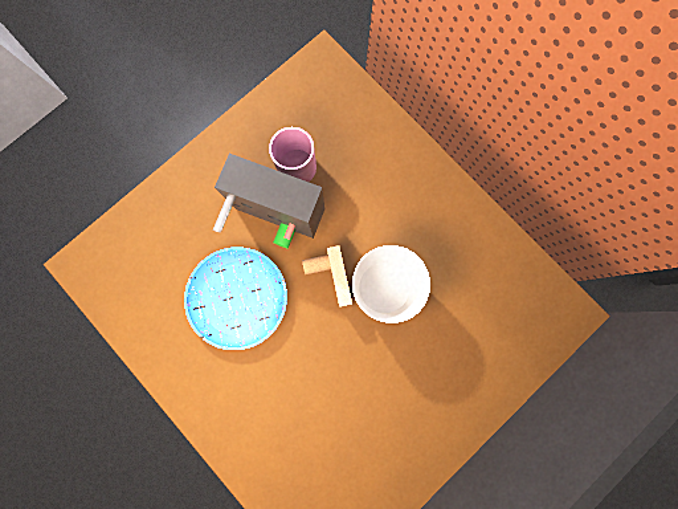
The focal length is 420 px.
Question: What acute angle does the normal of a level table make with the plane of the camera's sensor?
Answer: 82 deg

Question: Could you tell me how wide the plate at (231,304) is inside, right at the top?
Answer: 7 inches

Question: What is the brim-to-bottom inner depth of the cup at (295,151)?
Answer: 4 inches

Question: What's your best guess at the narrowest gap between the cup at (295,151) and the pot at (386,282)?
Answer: 7 inches

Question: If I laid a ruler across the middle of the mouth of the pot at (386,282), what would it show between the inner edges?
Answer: 5 inches

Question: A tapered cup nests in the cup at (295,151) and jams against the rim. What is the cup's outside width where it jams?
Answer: 3 inches

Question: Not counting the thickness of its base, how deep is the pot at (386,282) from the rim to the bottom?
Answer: 4 inches

